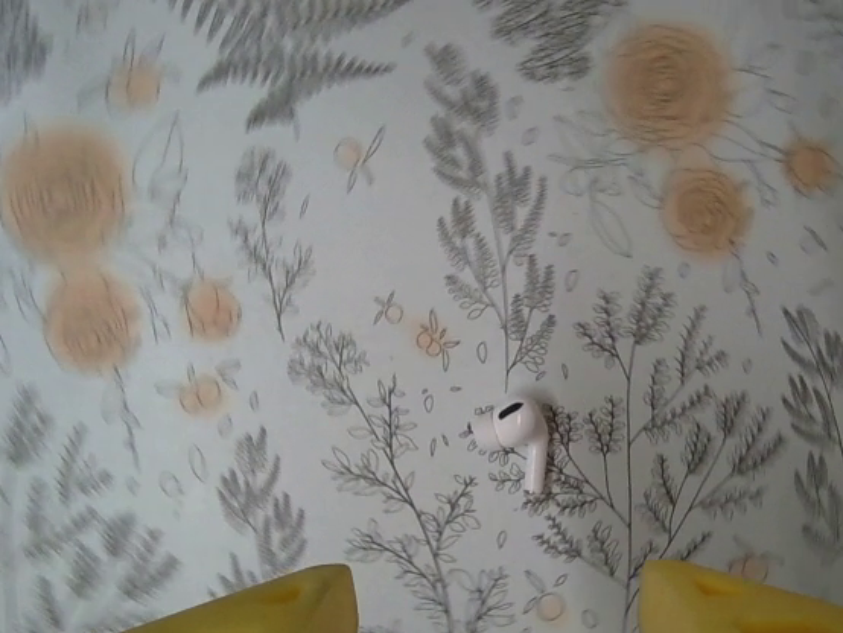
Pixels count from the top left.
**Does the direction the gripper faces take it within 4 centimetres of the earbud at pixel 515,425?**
yes

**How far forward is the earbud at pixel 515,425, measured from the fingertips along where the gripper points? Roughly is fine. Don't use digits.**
nine centimetres

